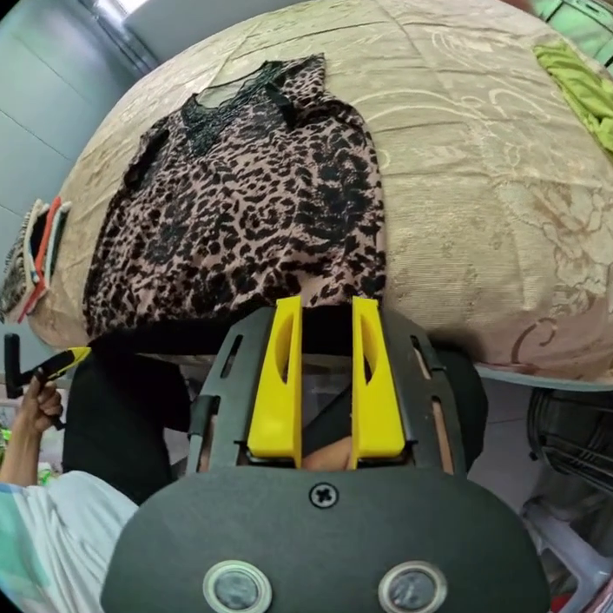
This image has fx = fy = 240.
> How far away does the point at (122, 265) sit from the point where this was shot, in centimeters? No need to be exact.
That's 45 centimeters.
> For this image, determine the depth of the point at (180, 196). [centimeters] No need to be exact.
47 centimeters from the camera.
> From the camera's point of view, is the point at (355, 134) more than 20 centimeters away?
yes
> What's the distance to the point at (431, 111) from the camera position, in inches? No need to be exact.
About 13 inches from the camera.
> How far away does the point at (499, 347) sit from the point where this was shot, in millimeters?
Roughly 273 millimeters from the viewpoint.
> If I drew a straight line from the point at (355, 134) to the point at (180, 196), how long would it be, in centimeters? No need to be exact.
Approximately 39 centimeters.
